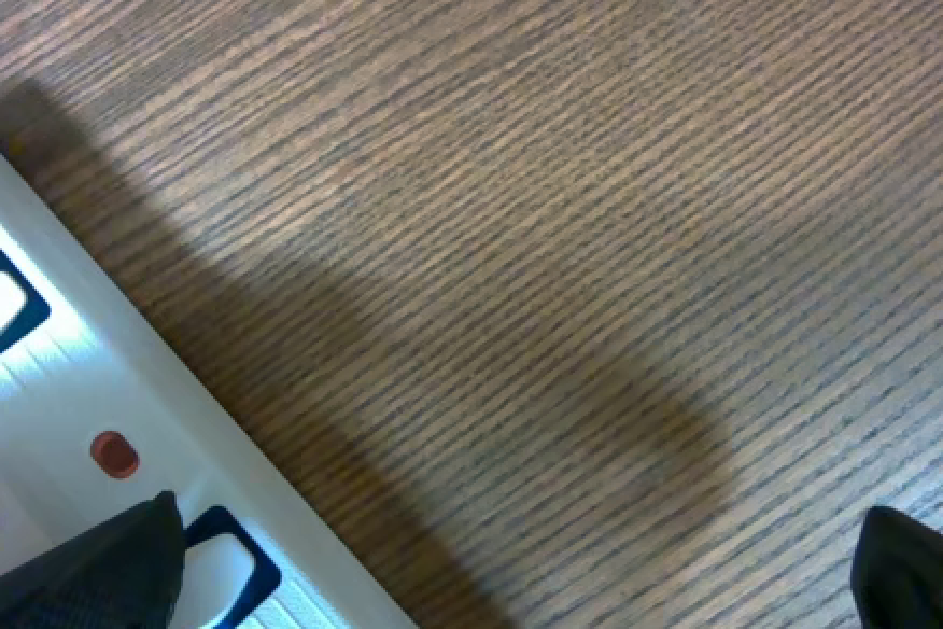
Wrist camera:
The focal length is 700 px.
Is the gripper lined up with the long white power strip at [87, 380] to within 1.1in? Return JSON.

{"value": false}

